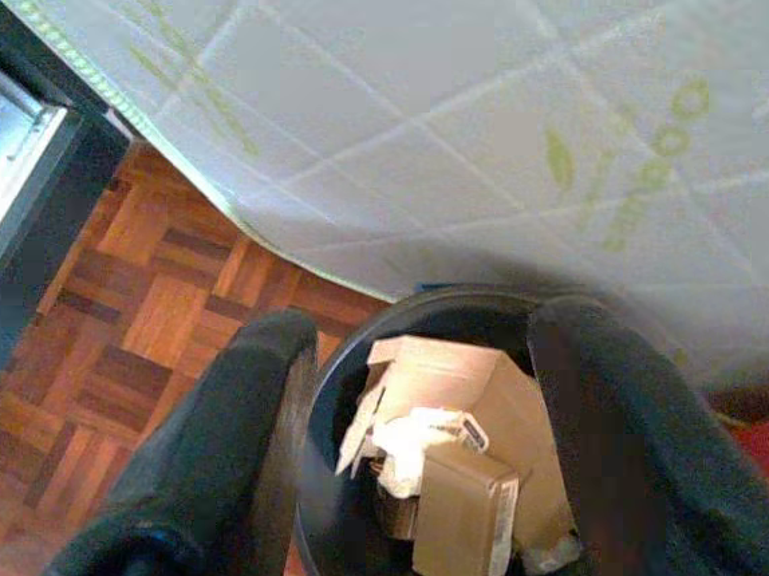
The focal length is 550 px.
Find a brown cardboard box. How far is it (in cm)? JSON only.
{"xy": [465, 521], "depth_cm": 48.2}
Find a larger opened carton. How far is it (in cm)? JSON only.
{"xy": [444, 379], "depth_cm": 49.3}
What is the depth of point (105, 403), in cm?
76.8
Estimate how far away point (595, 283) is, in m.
0.41
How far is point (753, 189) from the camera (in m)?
0.24
